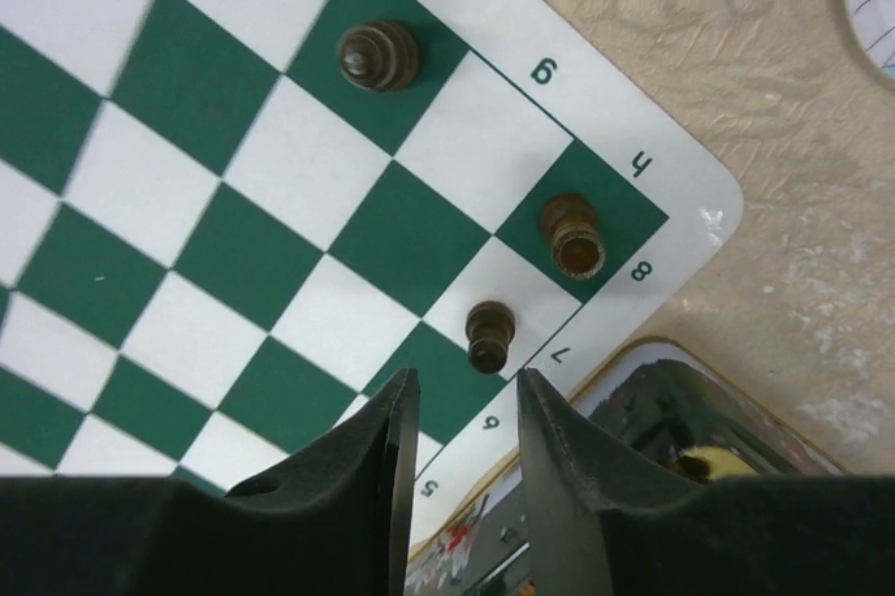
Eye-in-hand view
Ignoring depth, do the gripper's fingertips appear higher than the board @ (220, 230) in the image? no
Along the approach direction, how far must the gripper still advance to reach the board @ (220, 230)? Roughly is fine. approx. 50 millimeters
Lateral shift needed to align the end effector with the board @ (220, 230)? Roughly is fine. left: 77 millimeters
